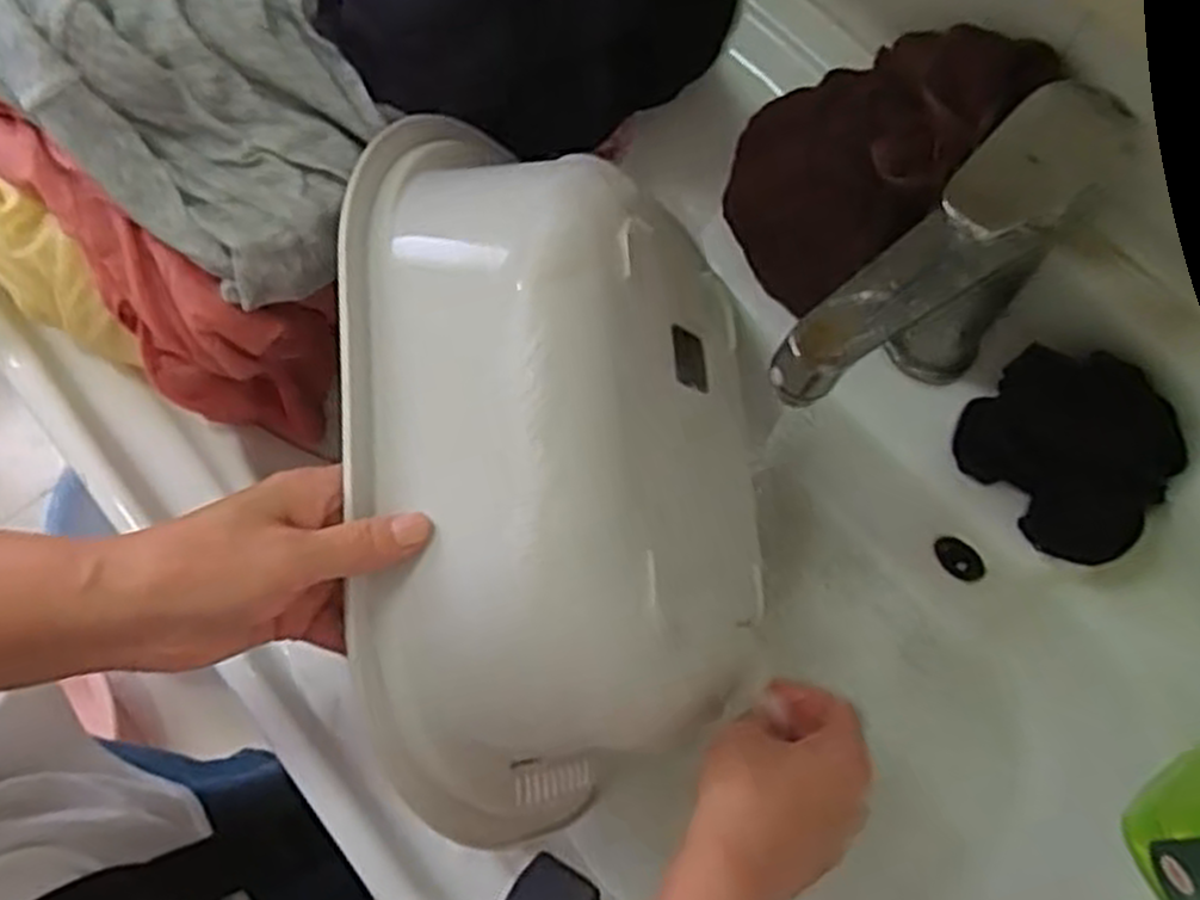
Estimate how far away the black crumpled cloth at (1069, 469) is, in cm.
49.6
